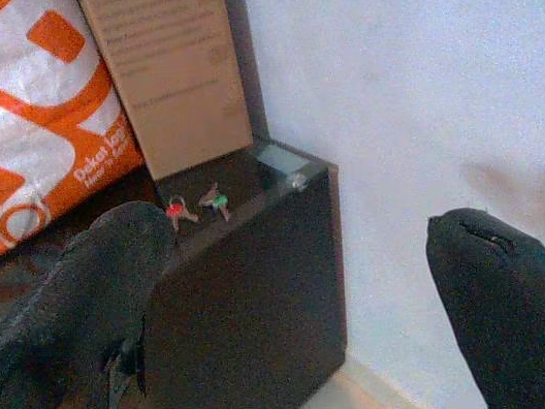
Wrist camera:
depth margin the keys @ (219, 201) over point (473, 222)	49.5 centimetres
point (149, 155) → the keys @ (219, 201) length	14.2 centimetres
point (447, 61) observed depth	41.5 centimetres
distance from camera to point (536, 336)	6.9 centimetres
depth at point (36, 52)	49.6 centimetres
which nearer point (51, 189) or point (479, 381)	point (479, 381)
sensor-to-point (149, 155) distance	63.1 centimetres
